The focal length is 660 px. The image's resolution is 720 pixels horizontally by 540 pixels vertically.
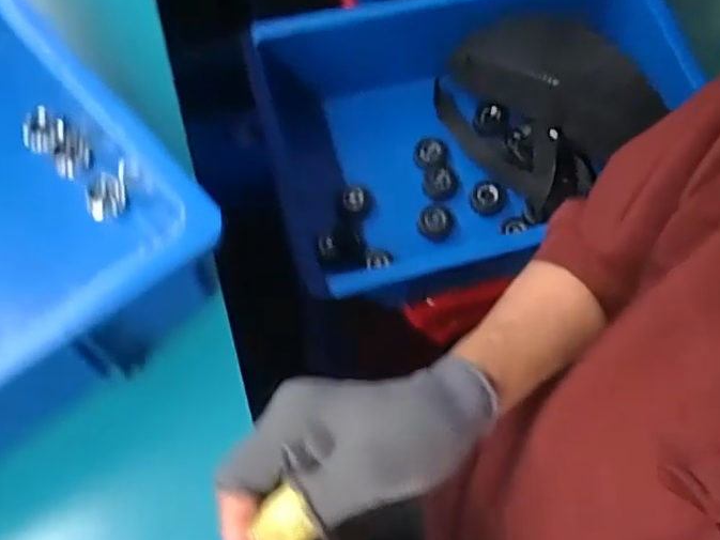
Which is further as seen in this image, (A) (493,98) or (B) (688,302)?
(A) (493,98)

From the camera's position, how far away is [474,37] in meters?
0.740

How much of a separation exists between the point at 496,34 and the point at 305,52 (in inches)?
7.99

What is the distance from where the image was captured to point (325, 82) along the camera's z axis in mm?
780

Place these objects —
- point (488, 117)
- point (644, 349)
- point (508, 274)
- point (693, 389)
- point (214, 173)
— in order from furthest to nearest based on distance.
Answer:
1. point (214, 173)
2. point (488, 117)
3. point (508, 274)
4. point (644, 349)
5. point (693, 389)

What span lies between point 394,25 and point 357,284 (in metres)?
0.304

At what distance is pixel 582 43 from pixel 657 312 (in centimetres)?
53.4

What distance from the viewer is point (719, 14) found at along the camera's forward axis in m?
1.465

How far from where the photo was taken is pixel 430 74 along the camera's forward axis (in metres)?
0.798

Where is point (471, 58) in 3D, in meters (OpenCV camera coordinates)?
(0.120, -0.219, 0.741)

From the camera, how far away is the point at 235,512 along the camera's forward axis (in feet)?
0.963

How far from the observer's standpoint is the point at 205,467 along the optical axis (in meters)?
0.469

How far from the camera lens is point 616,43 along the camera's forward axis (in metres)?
0.730

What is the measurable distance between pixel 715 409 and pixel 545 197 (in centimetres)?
48.8

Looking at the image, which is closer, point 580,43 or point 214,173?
point 580,43

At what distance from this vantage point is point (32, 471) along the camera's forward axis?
1.315 ft

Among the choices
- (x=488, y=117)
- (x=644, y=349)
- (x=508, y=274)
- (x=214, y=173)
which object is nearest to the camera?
(x=644, y=349)

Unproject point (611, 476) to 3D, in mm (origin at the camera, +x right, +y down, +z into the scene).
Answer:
(119, 98, 299)

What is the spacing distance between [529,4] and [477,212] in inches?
8.81

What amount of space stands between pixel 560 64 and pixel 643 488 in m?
0.557

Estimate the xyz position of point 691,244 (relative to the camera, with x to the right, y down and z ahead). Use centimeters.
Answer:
(15.6, -1.1, 31.2)

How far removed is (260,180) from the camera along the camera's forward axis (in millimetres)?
1000

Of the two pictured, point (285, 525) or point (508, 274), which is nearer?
point (285, 525)
